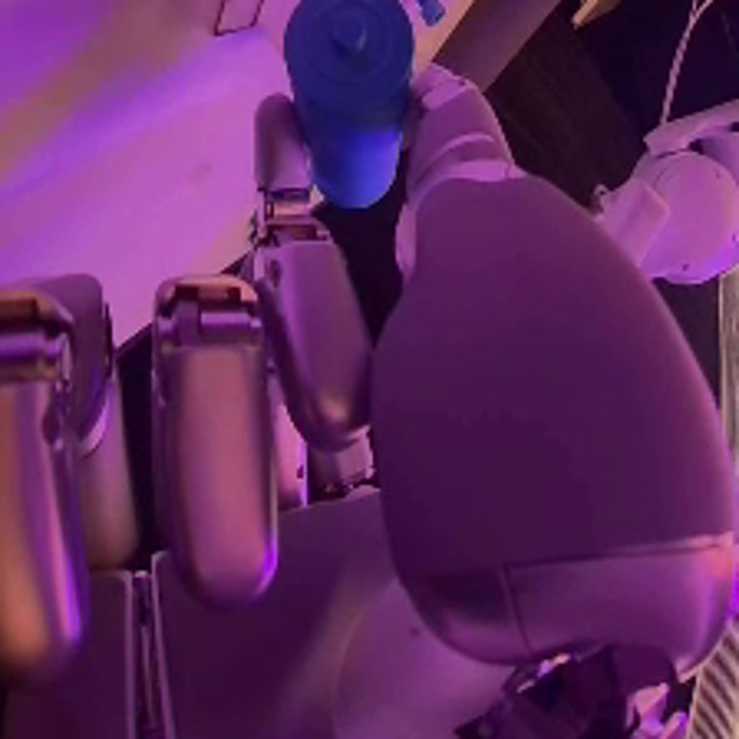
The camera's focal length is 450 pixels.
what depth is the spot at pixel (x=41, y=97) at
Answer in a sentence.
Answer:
Measured from the camera, the spot at pixel (x=41, y=97) is 4.1 inches away.
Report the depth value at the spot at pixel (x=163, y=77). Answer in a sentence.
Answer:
In camera coordinates, the spot at pixel (x=163, y=77) has a depth of 5.5 inches.
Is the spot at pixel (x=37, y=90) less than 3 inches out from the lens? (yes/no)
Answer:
No
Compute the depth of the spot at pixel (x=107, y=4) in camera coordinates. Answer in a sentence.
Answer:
In this image, the depth of the spot at pixel (x=107, y=4) is roughly 3.8 inches.
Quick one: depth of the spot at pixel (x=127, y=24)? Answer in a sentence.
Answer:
The spot at pixel (x=127, y=24) lies at roughly 4.2 inches from the camera.
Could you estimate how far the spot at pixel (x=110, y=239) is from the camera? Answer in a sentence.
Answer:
In camera coordinates, the spot at pixel (x=110, y=239) has a depth of 8.1 inches.
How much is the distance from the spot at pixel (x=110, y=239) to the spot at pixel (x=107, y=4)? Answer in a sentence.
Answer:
As the crow flies, the spot at pixel (x=110, y=239) to the spot at pixel (x=107, y=4) is 5.1 inches.
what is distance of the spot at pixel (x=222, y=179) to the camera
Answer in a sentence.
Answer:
From where the picture was taken, the spot at pixel (x=222, y=179) is about 9.9 inches away.
